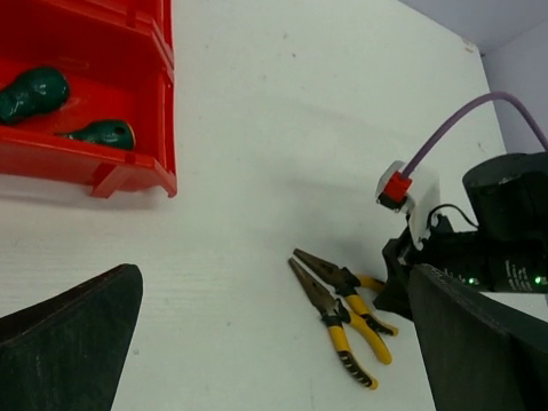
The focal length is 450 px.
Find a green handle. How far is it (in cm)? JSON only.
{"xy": [40, 91], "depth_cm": 32.3}
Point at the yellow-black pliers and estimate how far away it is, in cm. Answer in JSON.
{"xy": [335, 315], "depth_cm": 46.6}
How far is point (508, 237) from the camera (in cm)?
35.0
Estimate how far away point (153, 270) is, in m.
0.372
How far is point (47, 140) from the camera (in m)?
0.273
